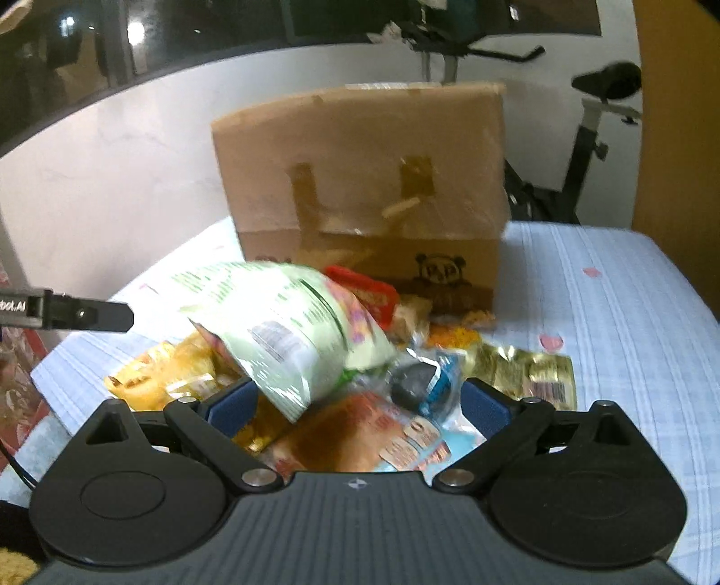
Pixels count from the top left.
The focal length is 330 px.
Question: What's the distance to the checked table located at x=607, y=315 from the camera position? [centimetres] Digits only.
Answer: 29.2

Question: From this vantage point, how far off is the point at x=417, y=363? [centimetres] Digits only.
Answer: 25.7

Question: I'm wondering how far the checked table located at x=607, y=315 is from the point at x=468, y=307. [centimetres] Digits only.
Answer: 16.5

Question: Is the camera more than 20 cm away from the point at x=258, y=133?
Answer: yes

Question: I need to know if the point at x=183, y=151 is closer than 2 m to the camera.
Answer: yes

